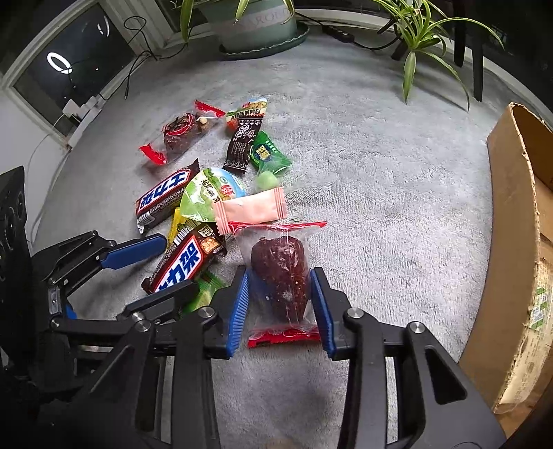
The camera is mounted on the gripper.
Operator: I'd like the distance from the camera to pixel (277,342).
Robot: 11 cm
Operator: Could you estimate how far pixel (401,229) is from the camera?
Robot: 13 cm
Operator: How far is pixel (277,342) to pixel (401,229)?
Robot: 11 cm
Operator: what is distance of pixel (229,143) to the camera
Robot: 17 cm
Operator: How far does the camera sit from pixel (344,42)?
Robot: 22 cm
